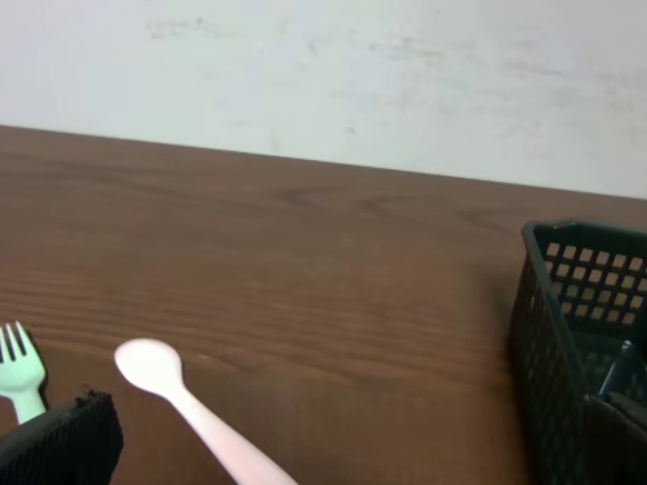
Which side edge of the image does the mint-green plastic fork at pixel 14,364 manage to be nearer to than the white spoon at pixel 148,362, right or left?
left
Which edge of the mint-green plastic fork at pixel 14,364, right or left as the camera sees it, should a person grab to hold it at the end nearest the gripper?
right
